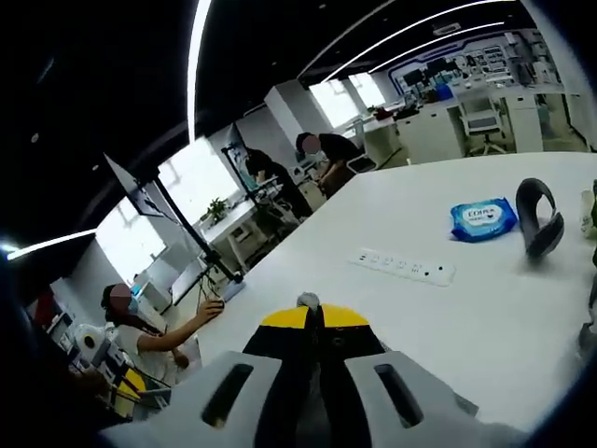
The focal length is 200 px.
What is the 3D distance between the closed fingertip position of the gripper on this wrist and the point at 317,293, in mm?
405

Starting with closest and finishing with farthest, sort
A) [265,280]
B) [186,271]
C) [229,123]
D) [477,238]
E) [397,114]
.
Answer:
[477,238] < [265,280] < [186,271] < [397,114] < [229,123]

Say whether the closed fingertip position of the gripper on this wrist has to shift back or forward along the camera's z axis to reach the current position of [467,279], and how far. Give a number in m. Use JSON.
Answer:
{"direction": "forward", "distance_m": 0.149}

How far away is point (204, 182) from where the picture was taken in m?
3.936

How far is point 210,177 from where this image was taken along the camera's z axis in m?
4.004

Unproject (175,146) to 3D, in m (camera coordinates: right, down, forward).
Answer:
(-3.024, -1.649, 3.519)

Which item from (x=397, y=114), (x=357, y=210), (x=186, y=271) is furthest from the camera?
(x=397, y=114)

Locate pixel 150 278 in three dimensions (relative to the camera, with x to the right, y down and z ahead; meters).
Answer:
(-3.415, 1.294, 3.092)

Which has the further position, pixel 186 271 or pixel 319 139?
pixel 319 139

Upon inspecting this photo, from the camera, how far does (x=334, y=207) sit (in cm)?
93.9

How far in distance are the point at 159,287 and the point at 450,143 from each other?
219.13 inches

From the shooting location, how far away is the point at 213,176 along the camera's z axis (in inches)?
158.84

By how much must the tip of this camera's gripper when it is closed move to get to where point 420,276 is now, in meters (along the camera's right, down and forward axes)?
(0.227, 0.069, 0.235)

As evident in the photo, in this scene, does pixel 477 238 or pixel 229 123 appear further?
pixel 229 123

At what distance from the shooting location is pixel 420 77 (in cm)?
356.8

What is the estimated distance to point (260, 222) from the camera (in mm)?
2768

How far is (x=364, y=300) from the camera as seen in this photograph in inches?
15.79

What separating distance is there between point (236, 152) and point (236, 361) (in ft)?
6.720

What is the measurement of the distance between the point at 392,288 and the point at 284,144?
4.799 meters

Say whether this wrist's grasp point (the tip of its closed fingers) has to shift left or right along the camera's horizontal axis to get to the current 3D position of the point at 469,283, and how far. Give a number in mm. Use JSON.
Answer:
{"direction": "right", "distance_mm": 295}

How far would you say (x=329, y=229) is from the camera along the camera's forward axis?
781mm

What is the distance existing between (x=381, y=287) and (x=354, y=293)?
70mm

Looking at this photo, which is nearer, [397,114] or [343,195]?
[343,195]

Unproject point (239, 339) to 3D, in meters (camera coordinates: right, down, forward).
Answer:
(-0.207, 0.359, 0.482)

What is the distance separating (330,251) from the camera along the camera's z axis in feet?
2.109

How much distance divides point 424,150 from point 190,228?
2.690m

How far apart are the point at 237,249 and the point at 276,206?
2.325 feet
